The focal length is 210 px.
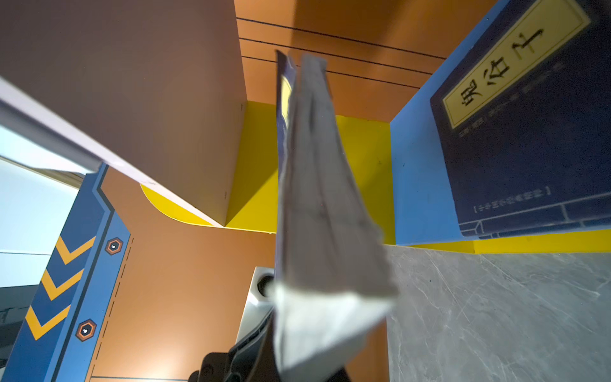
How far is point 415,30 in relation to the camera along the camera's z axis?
0.37 m

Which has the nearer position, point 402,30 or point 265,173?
point 265,173

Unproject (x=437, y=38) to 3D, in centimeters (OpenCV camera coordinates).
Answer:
(24.8, -24.4, 38.0)

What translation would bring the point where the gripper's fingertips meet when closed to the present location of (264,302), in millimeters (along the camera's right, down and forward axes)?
(-29, 48, 98)

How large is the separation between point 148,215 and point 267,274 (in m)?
0.62

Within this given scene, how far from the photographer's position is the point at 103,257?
0.61 metres

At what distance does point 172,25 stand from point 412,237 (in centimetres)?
31.8

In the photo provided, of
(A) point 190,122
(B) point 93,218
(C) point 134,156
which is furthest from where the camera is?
(B) point 93,218

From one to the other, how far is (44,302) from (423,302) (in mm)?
940

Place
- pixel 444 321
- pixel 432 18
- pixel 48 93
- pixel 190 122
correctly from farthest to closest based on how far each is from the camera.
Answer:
pixel 444 321 > pixel 432 18 > pixel 190 122 > pixel 48 93

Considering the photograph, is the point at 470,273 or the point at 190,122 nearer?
the point at 190,122

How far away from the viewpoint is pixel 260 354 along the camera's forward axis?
0.07 m

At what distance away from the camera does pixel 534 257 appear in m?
0.27

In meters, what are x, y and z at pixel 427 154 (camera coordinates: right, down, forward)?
(0.167, -0.037, 0.275)

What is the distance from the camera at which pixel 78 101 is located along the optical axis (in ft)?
0.23

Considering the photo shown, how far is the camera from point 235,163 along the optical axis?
0.33m

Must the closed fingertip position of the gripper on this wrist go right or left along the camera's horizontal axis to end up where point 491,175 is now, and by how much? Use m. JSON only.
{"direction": "right", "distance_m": 0.145}

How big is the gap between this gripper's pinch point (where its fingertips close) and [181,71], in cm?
14.3

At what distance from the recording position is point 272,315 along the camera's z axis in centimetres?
8.0

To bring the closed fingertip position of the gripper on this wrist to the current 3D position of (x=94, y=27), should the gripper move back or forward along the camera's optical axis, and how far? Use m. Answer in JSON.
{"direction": "back", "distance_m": 0.022}

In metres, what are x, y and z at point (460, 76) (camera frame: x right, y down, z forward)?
(0.138, -0.086, 0.181)

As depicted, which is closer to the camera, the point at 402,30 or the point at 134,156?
the point at 134,156

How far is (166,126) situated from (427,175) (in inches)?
11.19

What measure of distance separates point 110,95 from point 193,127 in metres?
0.08

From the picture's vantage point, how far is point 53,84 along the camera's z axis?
61 millimetres

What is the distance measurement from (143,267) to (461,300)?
0.77 m

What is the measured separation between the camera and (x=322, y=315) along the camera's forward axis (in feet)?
0.27
